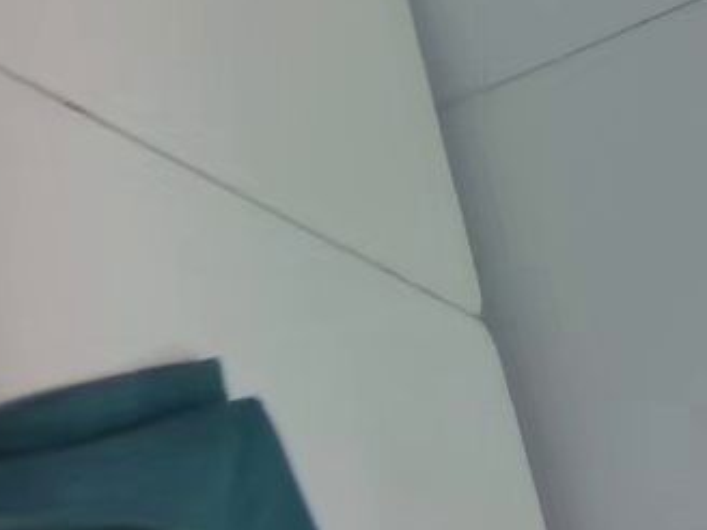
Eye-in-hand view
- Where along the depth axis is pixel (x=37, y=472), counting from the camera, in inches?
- Roughly 17.3 in from the viewpoint.
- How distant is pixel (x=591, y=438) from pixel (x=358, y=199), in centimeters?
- 26.9 cm or so.
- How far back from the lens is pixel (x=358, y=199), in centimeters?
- Maybe 79.8 cm.
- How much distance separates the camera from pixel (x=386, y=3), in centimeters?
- Close to 99.0 cm.
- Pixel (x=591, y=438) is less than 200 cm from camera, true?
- Yes.
